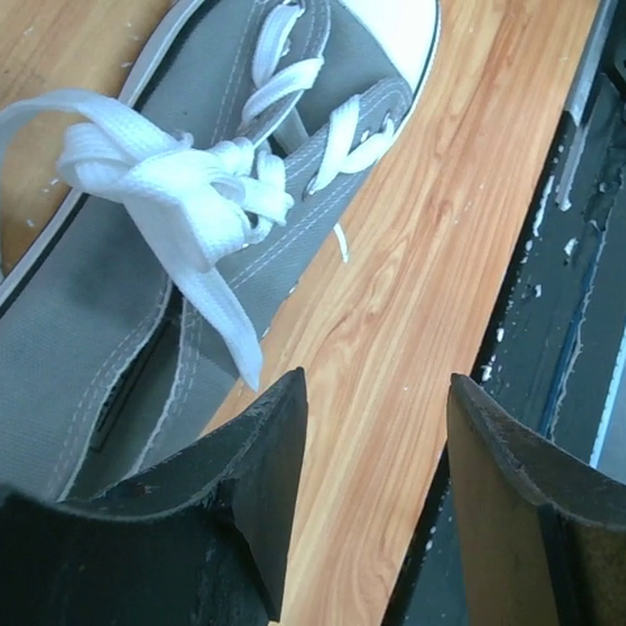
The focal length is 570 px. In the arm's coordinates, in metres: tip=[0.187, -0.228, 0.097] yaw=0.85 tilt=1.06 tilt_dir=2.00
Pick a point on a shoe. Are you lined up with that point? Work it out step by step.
Shoe: pixel (215, 163)
Going straight down, the gripper lands at: (240, 366)
Gap right in the picture ≈ -0.044 m
Gap up in the picture ≈ 0.052 m
Picture right, in the arm's axes = (cos(yaw), sin(yaw)) = (cos(0.85), sin(0.85)) = (0.660, 0.751)
Picture up, in the arm's axes = (-sin(yaw), cos(yaw)) = (-0.751, 0.660)
Move = gap right · picture right + gap up · picture up = -0.044 · (0.660, 0.751) + 0.052 · (-0.751, 0.660) = (-0.068, 0.001) m
Goal = tip + move = (0.187, -0.228) + (-0.068, 0.001) = (0.119, -0.227) m
Distance to move = √((-0.068)² + 0.001²) = 0.068 m
Lined up (within 0.02 m)? 0.068 ≥ 0.02, so no
